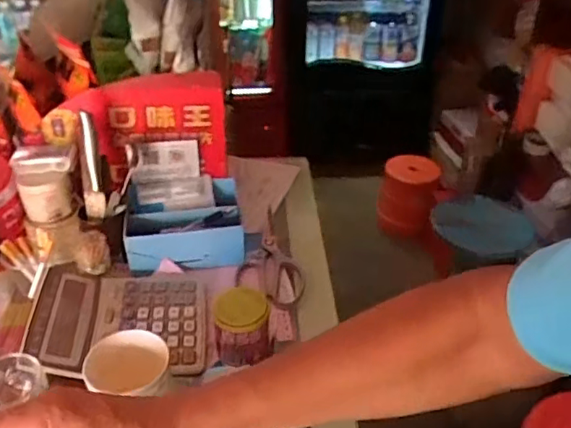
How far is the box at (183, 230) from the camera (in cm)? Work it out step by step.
Edge pixels: (123, 228), (243, 229)
True span ≈ 17.1 cm
Apparent span = √((243 − 123)² + (229 − 228)²) = 120 px
Focal length ≈ 570 px
Distance = focal length × true span ÷ apparent span = 570 × 17.1 ÷ 120 = 81.2 cm
